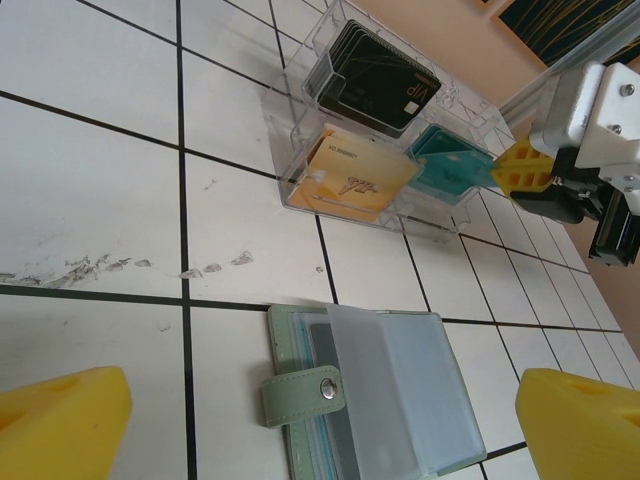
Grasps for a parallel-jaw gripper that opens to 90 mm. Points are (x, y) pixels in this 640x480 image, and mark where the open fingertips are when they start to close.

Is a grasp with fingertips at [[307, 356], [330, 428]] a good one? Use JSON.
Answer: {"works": true}

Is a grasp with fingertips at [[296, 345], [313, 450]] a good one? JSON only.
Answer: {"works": true}

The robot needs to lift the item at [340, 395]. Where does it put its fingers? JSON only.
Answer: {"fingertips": [[294, 350], [315, 443]]}

